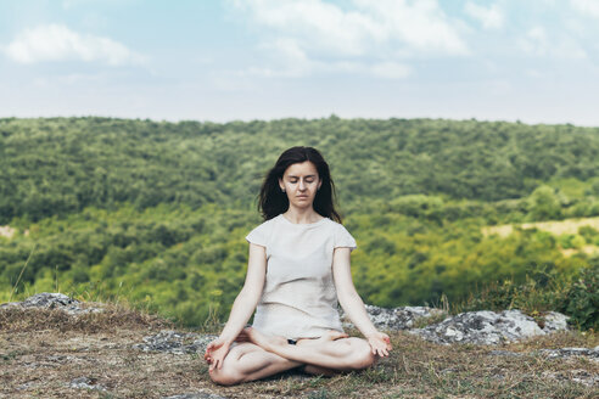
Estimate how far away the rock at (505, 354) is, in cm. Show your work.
Opposite edges: (489, 352), (522, 354)
True size ≈ 27.3 cm
Size in pixels = √((522 − 489)² + (354 − 352)²) = 33 px
Focal length ≈ 620 px
Distance from the camera = focal length × true size / size in pixels = 620 × 27.3 / 33 = 512.9 cm
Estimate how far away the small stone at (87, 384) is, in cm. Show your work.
Opposite edges: (69, 384), (105, 386)
True size ≈ 23.0 cm
Size in pixels = √((105 − 69)² + (386 − 384)²) = 36 px
Distance from the camera = focal length × true size / size in pixels = 620 × 23.0 / 36 = 396.1 cm
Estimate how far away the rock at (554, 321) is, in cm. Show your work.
Opposite edges: (543, 318), (570, 318)
True size ≈ 30.7 cm
Size in pixels = 570 − 543 = 27 px
Distance from the camera = focal length × true size / size in pixels = 620 × 30.7 / 27 = 705.0 cm
